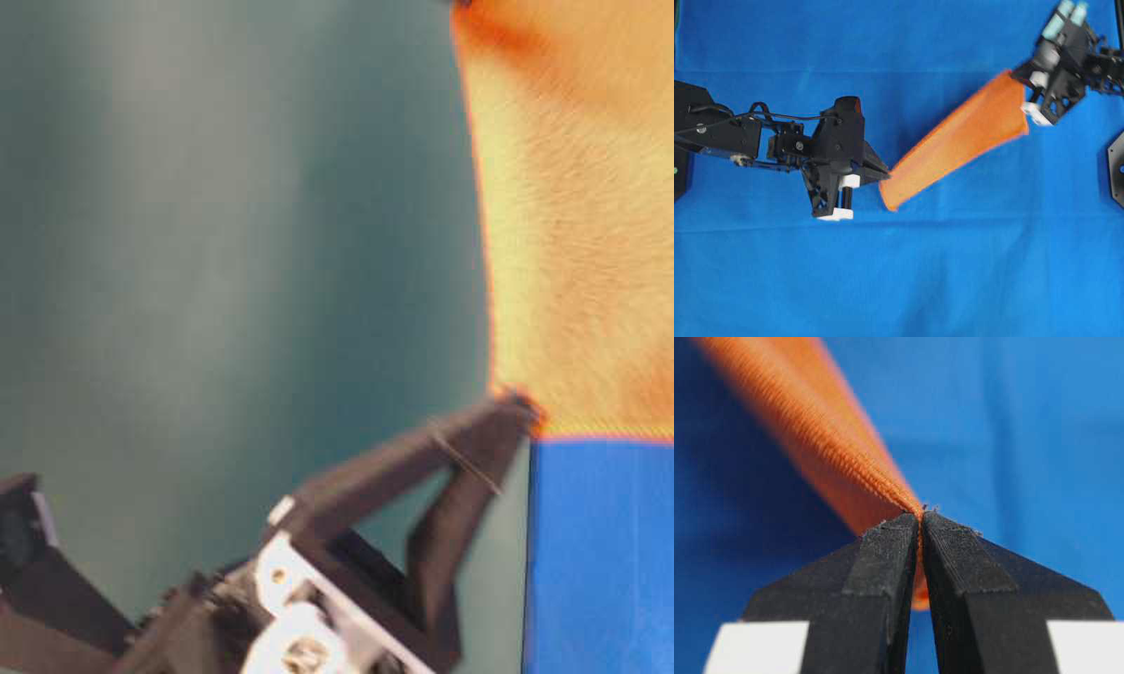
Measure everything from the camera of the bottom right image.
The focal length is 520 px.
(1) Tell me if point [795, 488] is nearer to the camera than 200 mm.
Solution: no
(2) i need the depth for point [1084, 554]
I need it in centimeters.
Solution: 29.7 cm
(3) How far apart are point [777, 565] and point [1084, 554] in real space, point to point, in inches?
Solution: 6.9 in
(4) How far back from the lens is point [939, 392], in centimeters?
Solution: 32.3 cm
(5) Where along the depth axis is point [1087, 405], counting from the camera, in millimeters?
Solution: 327 mm
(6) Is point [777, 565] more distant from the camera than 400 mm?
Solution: no
